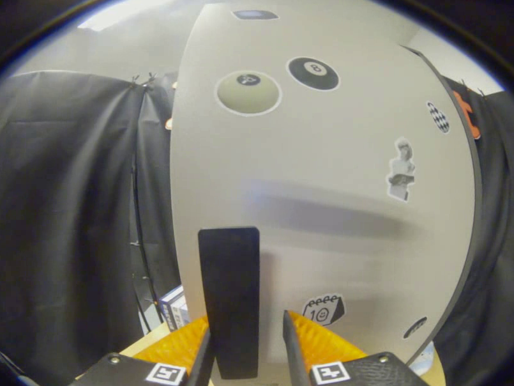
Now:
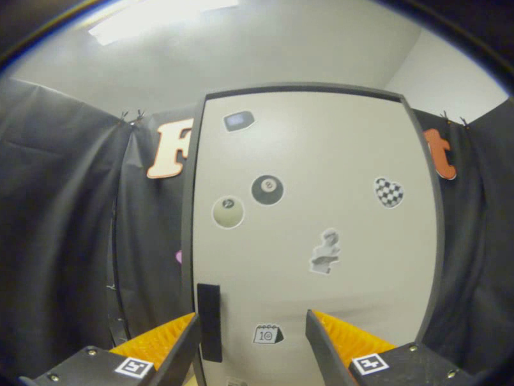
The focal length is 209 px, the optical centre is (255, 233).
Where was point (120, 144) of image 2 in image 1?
[135, 105]
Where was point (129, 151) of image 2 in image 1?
[145, 109]
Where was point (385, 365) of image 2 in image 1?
on the gripper
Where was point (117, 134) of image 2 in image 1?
[130, 96]
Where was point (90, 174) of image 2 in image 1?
[105, 134]
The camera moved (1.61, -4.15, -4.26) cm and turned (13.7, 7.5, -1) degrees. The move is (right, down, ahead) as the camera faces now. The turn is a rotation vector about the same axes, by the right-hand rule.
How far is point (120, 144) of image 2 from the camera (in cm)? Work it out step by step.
Match in image 1: (135, 105)
Lens distortion: too large to triangulate
Depth ~ 75.4 cm
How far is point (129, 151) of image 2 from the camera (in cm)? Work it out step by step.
Match in image 1: (145, 109)
Lens distortion: too large to triangulate
Depth ~ 79.4 cm
